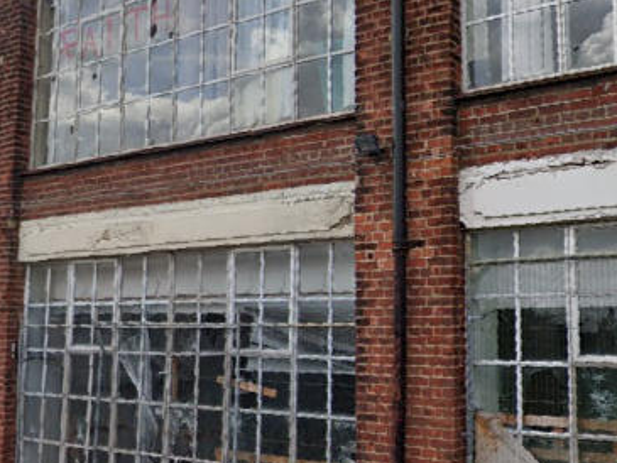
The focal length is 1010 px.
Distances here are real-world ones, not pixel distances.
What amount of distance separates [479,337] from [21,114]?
5653 mm

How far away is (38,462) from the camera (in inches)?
394

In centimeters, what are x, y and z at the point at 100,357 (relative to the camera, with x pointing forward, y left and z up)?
(952, 197, -120)

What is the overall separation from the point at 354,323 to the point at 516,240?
1.45m

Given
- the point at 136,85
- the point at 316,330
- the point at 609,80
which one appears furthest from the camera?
the point at 136,85

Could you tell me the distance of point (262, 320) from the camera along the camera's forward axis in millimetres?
8433

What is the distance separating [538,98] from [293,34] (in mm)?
2366

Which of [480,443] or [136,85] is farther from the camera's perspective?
[136,85]

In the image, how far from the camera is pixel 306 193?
8.15 meters

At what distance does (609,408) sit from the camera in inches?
263

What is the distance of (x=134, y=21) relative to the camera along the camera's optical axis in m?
9.82

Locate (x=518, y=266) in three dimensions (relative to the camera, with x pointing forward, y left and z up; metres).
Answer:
(7.09, -1.40, -0.23)

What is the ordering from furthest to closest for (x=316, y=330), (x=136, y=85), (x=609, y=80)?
(x=136, y=85) → (x=316, y=330) → (x=609, y=80)

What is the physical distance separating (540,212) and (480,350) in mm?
1034

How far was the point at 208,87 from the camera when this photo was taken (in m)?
9.11

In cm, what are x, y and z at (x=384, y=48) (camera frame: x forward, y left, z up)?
(766, -56, 138)

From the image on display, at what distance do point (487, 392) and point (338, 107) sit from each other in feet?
8.31

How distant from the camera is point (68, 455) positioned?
31.9 ft

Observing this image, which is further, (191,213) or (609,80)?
(191,213)

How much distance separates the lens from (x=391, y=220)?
7.49 meters

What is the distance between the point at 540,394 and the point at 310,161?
252 cm

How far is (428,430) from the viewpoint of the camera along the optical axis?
23.6 ft

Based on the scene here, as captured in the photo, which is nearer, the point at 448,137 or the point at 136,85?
the point at 448,137
